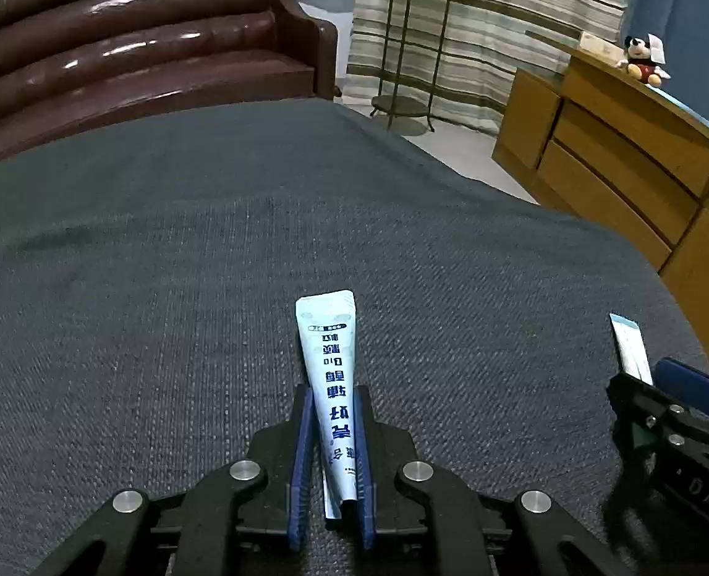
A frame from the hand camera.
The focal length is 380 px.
At what distance from the camera does the point at (413, 509) appear? A rough figure will do. Spell it out. Answer: three inches
Camera distance of the point at (398, 258)? A rough figure will do. Spell it out. Answer: eight inches
the camera and the point at (195, 22) less than 33 inches apart? Yes or no? Answer: no
Let me know the depth of the point at (512, 217). A rough figure will do. Spell it out. Answer: ten inches
Relative to the point at (383, 529), how far back does the point at (596, 186) sit? A rough figure will do. Spell it out. Answer: forty-one inches
How far does the point at (583, 54) lie from the point of view of this shot? A rough figure will do. Spell it out. Answer: thirty-seven inches
